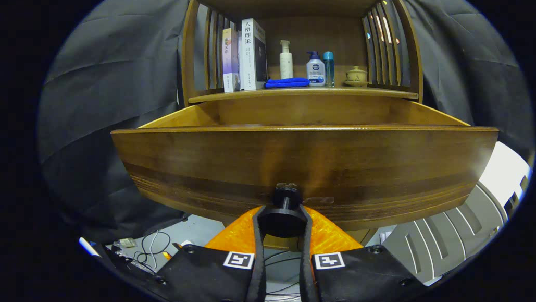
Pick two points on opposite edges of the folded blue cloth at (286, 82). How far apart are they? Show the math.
Physical size ≈ 12.9 cm
Edge pixels: (265, 83), (309, 82)
Apparent size = sqrt((309 - 265)^2 + (83 - 82)^2) = 44 px
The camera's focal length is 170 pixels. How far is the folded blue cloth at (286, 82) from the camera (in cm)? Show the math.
Depth = focal length * physical size / apparent size = 170 * 12.9 / 44 = 49.8 cm
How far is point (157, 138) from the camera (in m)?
0.14
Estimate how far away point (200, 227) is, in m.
0.82
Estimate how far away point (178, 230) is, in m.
0.76
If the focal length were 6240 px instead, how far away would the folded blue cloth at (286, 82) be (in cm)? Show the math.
Depth = focal length * physical size / apparent size = 6240 * 12.9 / 44 = 1829.5 cm
